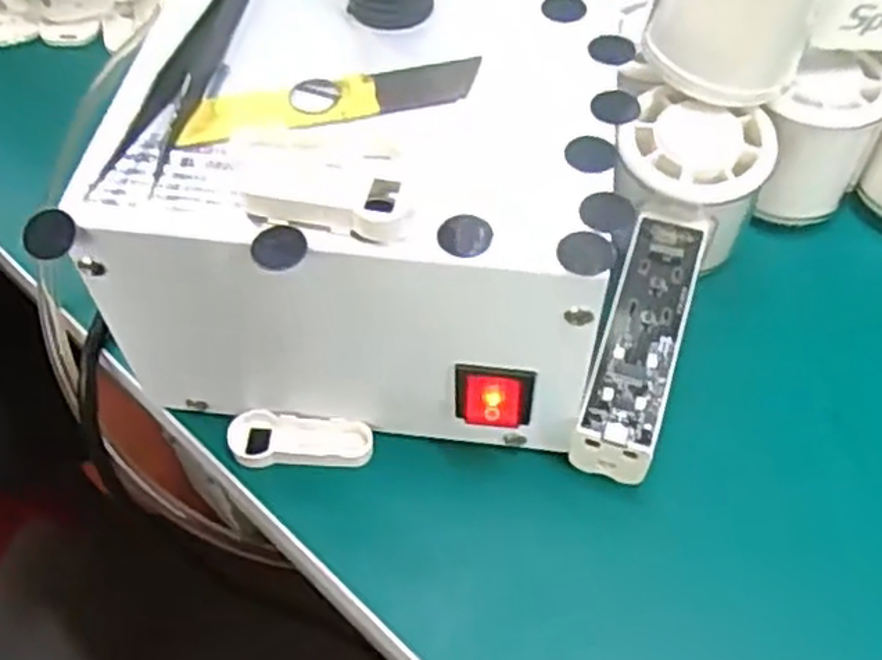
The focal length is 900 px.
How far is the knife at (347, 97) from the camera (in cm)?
27.4
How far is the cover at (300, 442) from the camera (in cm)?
32.1
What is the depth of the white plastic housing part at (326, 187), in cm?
25.3
